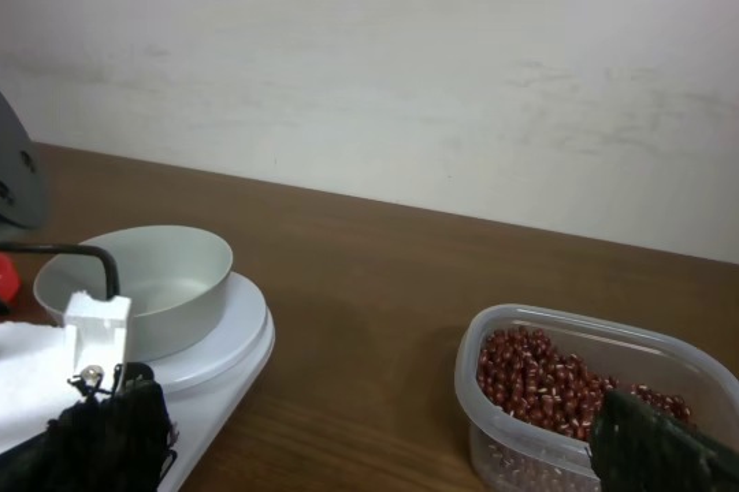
As seen in the frame, on which horizontal side of the white scale seen at (205, 376) are the fingertips?
Right.
Which way sideways should the bowl seen at (173, 258) move so that it sits halfway across the photo horizontally?
Right.
To drag the bowl seen at (173, 258) across to the white scale seen at (205, 376), does it go up or down in the image?
Down.
